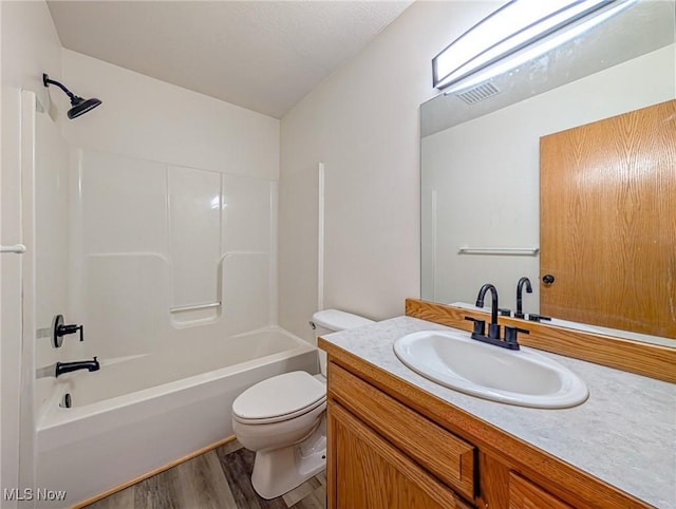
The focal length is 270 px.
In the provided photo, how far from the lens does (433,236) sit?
1.27 meters

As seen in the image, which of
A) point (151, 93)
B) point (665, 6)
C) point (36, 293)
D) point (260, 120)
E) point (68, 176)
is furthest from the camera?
point (260, 120)

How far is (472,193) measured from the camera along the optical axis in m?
1.13

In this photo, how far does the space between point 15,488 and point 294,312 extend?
1584 millimetres

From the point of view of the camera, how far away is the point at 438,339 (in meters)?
0.99

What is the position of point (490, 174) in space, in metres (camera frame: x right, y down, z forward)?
(0.61, -0.32, 1.08)

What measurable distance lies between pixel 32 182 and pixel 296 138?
1.64 metres

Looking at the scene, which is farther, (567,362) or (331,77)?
(331,77)

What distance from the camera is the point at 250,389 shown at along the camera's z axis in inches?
55.1

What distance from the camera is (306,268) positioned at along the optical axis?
2.13 m

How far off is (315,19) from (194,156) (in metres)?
1.29

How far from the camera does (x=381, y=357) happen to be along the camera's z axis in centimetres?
81

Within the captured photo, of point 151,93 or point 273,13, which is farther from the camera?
point 151,93

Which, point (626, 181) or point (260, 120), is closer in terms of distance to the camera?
point (626, 181)

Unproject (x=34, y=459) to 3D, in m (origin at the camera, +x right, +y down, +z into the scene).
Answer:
(-1.22, 0.83, 1.09)

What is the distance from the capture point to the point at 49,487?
1.13 meters

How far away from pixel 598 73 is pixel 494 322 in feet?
2.71

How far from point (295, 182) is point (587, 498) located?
2.24 meters

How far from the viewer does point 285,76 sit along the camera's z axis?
74.3 inches

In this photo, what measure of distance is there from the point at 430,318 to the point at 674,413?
715 mm

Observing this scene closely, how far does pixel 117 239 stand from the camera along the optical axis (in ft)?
5.90

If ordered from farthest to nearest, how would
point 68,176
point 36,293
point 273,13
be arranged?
1. point 68,176
2. point 273,13
3. point 36,293

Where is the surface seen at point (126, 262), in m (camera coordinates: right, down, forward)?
(-1.43, 0.05, 1.82)
